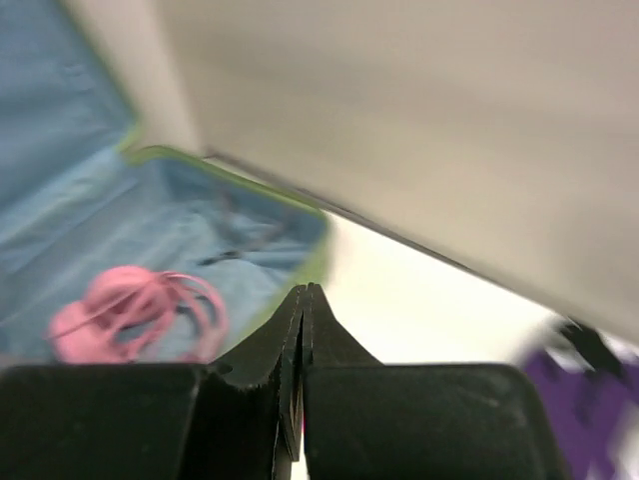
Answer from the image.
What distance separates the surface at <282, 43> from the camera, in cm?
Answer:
60.9 centimeters
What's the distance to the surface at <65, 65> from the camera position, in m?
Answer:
0.597 meters
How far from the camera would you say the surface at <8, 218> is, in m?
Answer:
0.583 meters
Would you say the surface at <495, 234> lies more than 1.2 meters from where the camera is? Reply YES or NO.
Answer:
NO
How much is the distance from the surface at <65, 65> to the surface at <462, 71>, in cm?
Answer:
58.1 centimeters
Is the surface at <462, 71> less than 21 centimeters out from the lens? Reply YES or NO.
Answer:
NO
